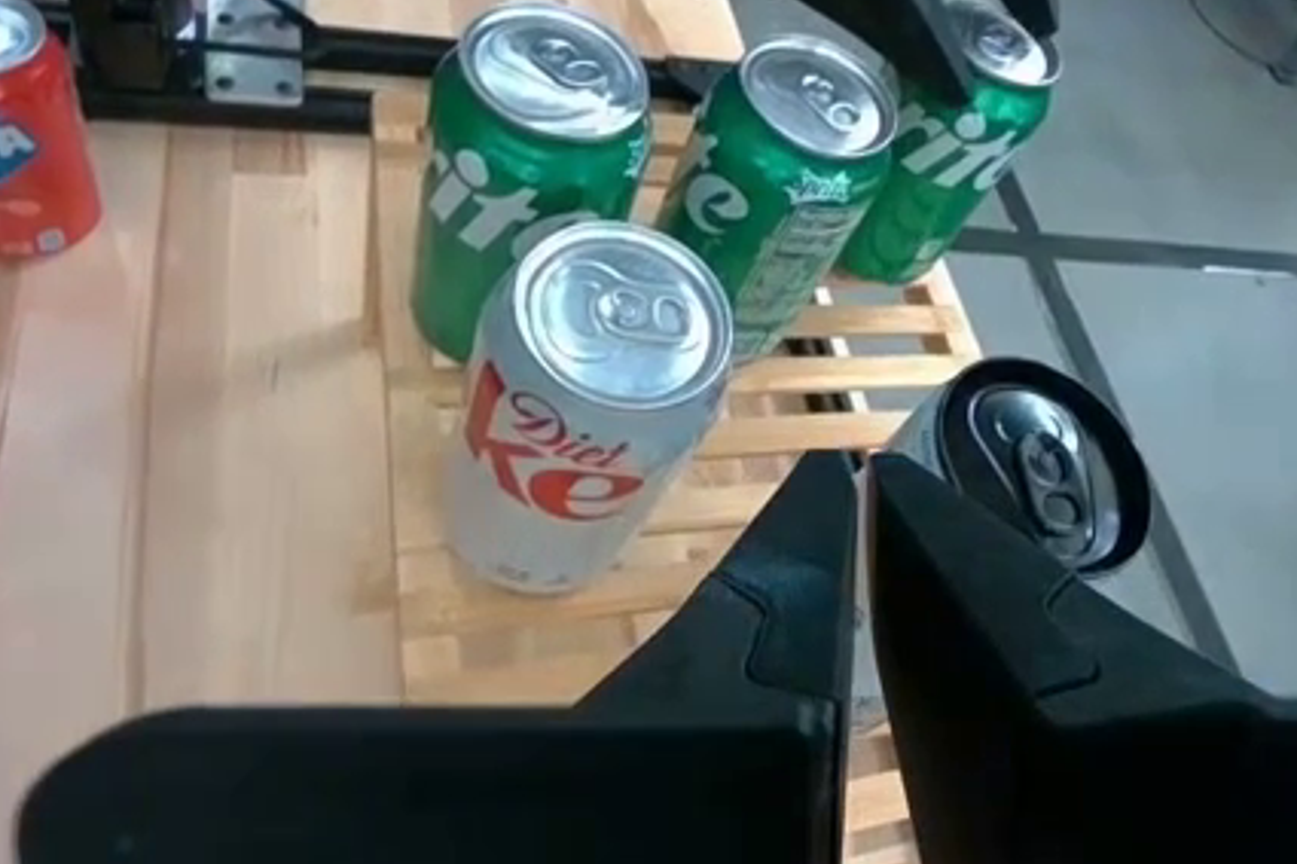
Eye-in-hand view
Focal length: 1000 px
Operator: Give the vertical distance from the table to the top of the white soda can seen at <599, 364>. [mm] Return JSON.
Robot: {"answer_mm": 289}
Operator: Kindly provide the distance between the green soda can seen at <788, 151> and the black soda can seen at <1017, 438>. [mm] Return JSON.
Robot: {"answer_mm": 125}
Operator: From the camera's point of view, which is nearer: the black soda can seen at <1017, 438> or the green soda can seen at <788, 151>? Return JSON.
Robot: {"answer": "black soda can"}
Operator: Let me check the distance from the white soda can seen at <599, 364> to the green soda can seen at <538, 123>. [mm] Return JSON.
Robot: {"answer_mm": 74}
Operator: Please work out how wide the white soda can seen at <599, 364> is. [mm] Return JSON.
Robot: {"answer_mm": 58}
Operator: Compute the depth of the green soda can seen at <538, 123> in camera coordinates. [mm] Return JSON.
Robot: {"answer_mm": 263}
